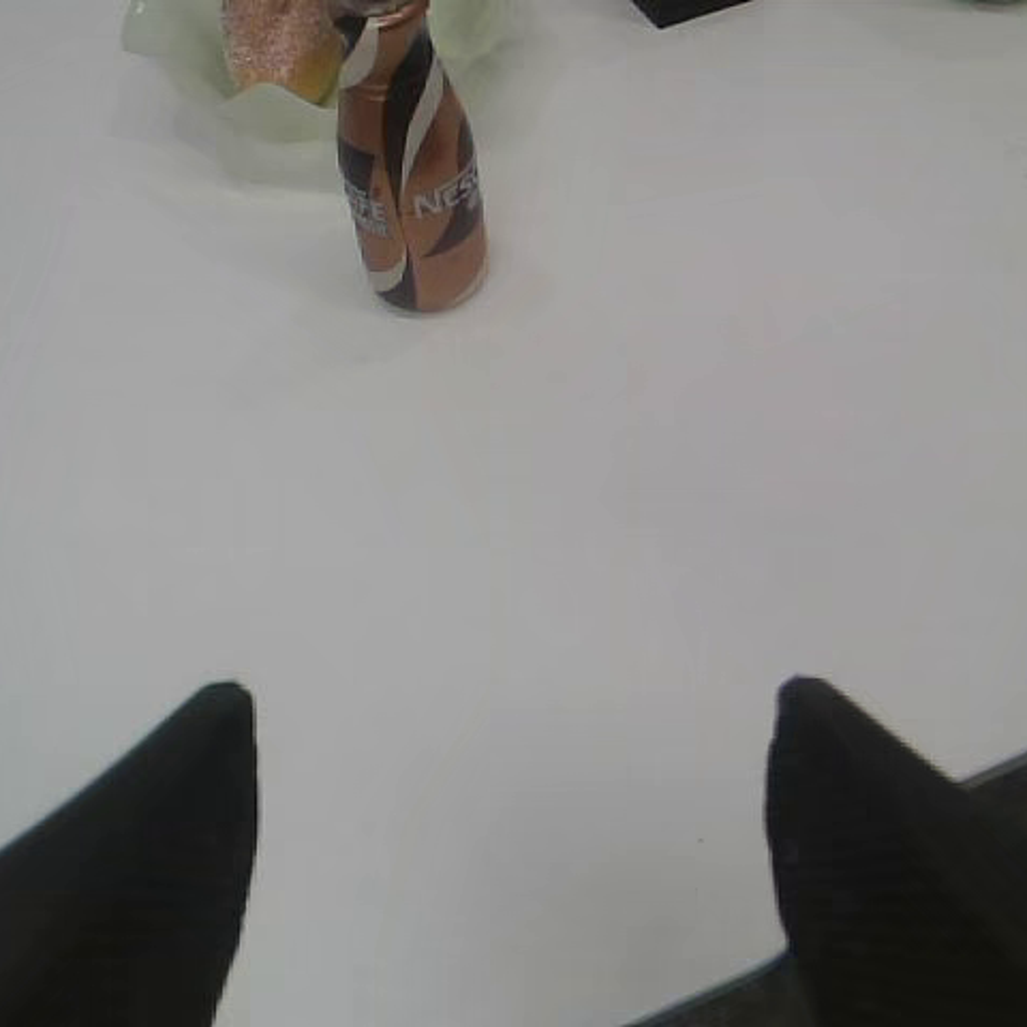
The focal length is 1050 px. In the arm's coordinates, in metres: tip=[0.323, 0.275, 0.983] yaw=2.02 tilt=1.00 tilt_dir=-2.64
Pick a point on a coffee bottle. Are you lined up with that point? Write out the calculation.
Coffee bottle: pixel (414, 193)
Where the gripper would land if it went straight down: below the image
Error right in the image: about -0.049 m
Error up in the image: about 0.301 m
Image right, in the arm's axes = (cos(yaw), sin(yaw)) = (cos(2.02), sin(2.02)) = (-0.434, 0.901)
Image up, in the arm's axes = (-sin(yaw), cos(yaw)) = (-0.901, -0.434)
Move = error right * image right + error up * image up = -0.049 * (-0.434, 0.901) + 0.301 * (-0.901, -0.434) = (-0.250, -0.175) m
Target = tip + move = (0.323, 0.275) + (-0.250, -0.175) = (0.073, 0.100) m
Distance to move = sqrt((-0.250)^2 + (-0.175)^2) = 0.305 m
Lined up (within 0.02 m)? 0.305 >= 0.02, so no
